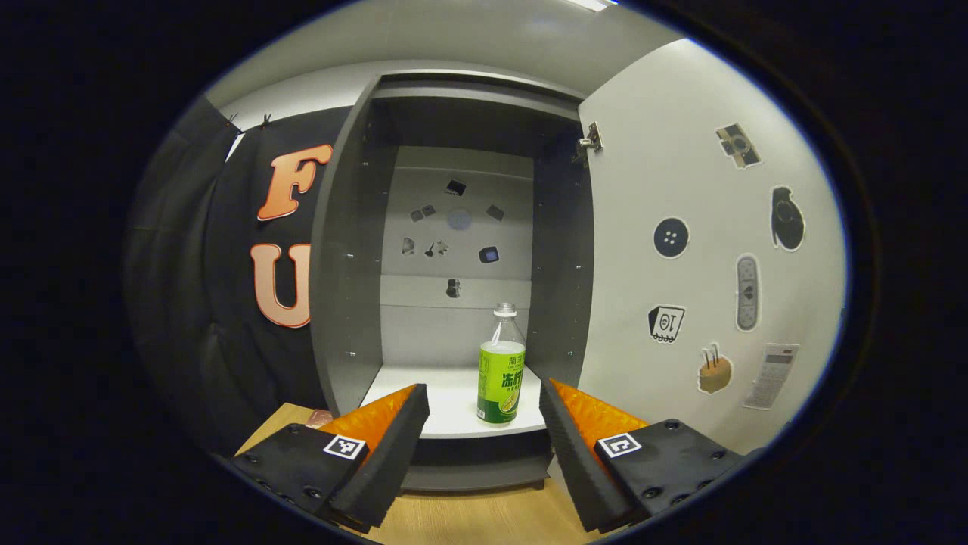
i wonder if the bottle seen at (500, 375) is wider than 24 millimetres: yes
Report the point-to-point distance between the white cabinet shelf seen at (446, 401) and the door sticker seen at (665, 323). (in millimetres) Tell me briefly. Around 353 millimetres, point to point.
